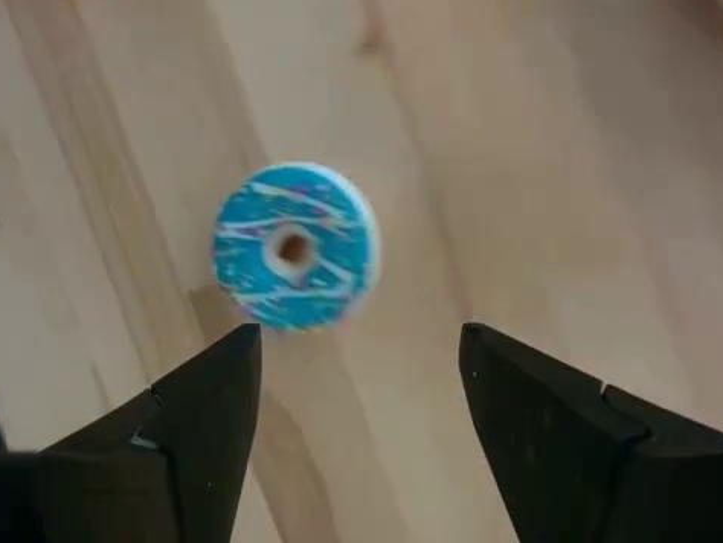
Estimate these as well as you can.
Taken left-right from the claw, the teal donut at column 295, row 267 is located 1.9 cm to the left.
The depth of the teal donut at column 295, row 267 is 13.7 cm.
